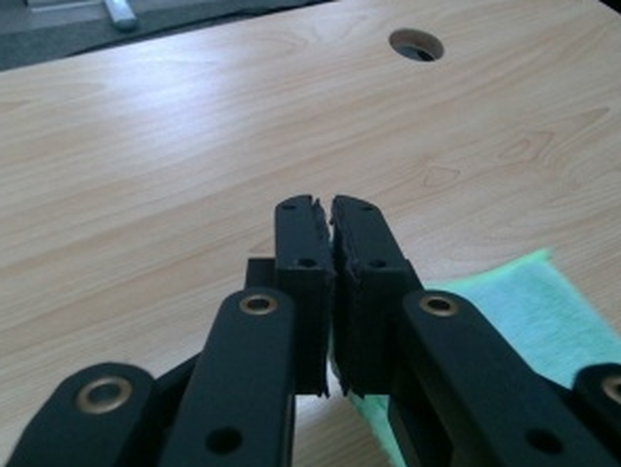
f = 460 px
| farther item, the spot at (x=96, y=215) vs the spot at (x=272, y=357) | spot at (x=96, y=215) |
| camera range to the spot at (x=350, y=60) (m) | 0.38 |
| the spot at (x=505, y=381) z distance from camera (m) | 0.06 |
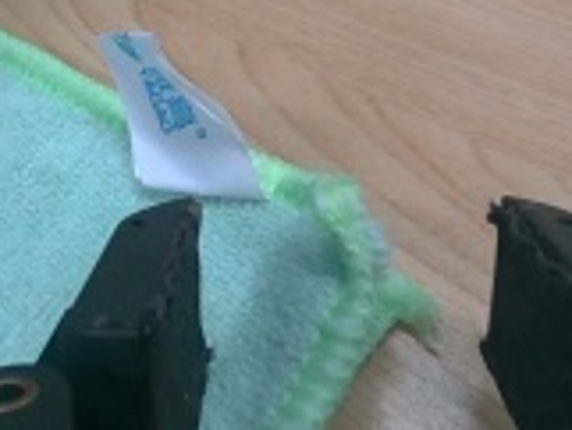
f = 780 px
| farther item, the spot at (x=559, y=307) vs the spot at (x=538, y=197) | spot at (x=538, y=197) |
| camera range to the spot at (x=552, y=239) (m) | 0.08 |
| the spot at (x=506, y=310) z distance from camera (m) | 0.09 |
